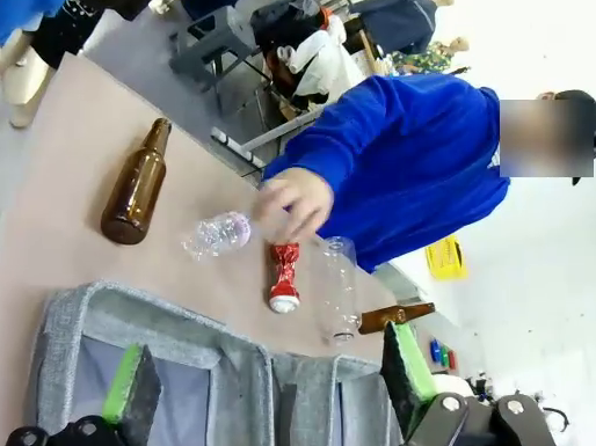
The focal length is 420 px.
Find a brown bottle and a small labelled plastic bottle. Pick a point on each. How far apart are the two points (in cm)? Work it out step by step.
Brown bottle: pixel (128, 213), depth ~ 44.6 cm
Small labelled plastic bottle: pixel (218, 234), depth ~ 58.1 cm
Difference across the image ~ 9.2 cm
Depth difference = 58.1 - 44.6 = 13.5 cm
Straight-line distance = sqrt(difference across the image**2 + depth difference**2) = sqrt(9.2**2 + 13.5**2) = 16.3 cm
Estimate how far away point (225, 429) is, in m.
0.505
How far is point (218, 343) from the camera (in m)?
0.512
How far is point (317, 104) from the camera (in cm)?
282.1
